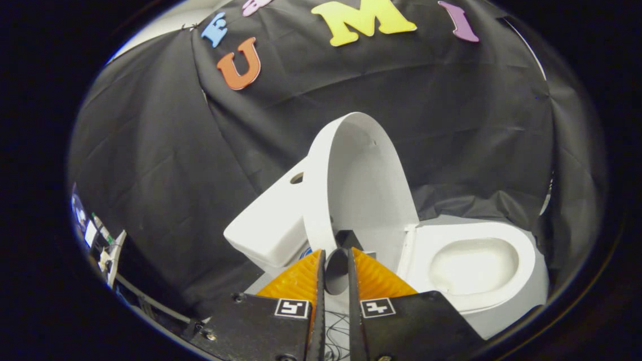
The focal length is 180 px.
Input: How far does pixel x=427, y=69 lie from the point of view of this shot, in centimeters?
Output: About 54.2cm.
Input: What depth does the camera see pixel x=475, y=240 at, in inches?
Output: About 12.2in.
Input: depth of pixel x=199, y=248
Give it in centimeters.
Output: About 91.9cm.
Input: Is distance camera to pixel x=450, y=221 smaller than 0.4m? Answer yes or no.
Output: No.
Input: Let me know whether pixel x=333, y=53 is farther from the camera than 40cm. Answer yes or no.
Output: Yes.
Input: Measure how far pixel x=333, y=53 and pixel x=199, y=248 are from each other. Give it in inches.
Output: About 58.2in.
